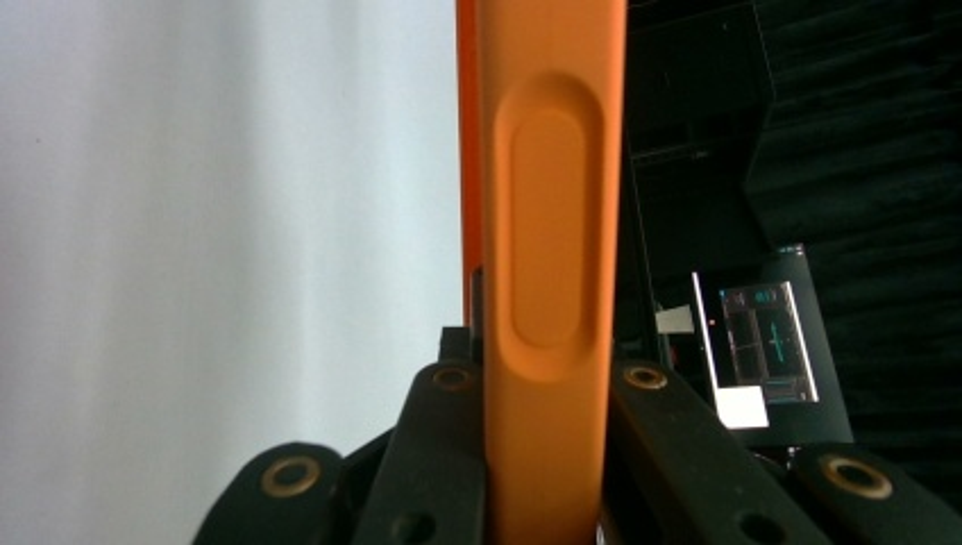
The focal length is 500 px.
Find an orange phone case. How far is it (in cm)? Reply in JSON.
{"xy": [550, 39], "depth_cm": 4.2}
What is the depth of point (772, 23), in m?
2.203
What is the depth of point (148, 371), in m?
0.130
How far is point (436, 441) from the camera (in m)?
0.060
